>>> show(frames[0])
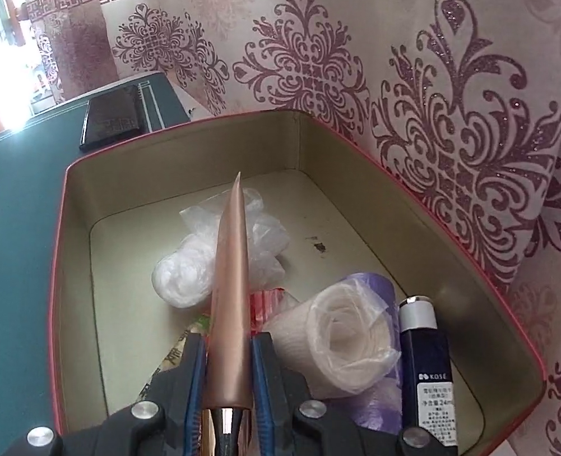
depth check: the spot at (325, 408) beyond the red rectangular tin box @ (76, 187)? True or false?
false

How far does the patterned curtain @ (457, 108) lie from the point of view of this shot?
approx. 4.4 inches

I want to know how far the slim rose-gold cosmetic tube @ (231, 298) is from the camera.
approx. 4.8 inches

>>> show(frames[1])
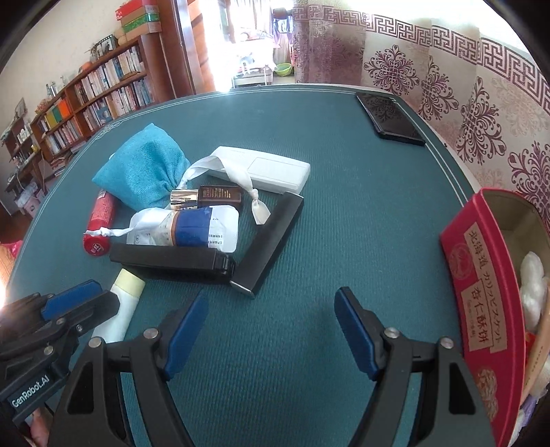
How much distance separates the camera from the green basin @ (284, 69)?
approx. 123.6 inches

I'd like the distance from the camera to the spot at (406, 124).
approx. 9.4 inches

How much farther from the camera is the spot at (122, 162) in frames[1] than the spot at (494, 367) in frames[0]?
1.1 inches

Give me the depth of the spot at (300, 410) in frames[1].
approx. 3.6 inches

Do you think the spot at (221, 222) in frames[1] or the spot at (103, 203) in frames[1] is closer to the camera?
the spot at (221, 222) in frames[1]

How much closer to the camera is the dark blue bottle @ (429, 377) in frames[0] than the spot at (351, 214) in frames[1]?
1.5 inches

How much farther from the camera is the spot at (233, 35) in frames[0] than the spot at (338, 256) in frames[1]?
4.2 inches

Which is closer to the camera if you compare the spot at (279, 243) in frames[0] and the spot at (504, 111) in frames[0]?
the spot at (504, 111) in frames[0]

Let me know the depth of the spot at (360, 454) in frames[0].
approx. 2.4 inches

